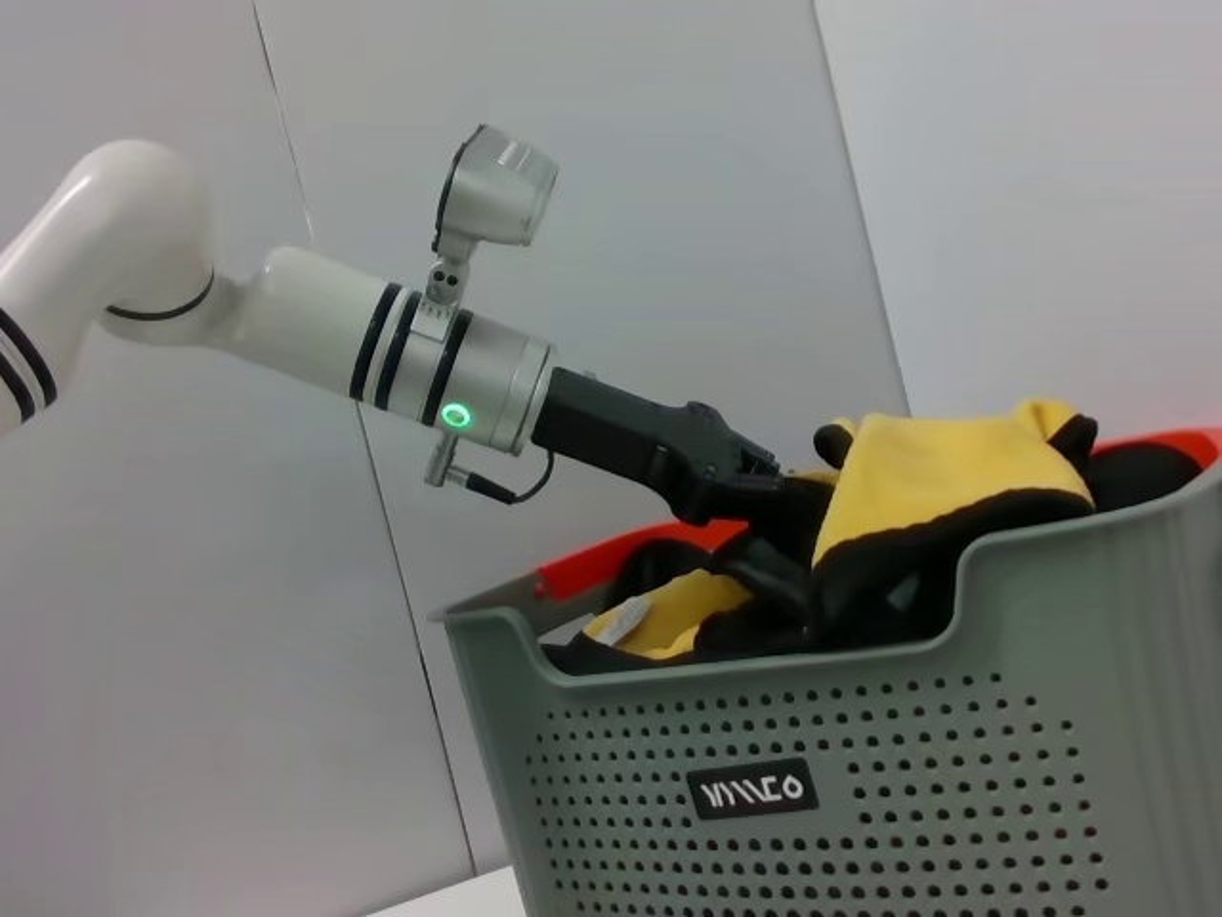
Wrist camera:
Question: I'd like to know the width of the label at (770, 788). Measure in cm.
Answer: 2.2

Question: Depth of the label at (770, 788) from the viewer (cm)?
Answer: 48.1

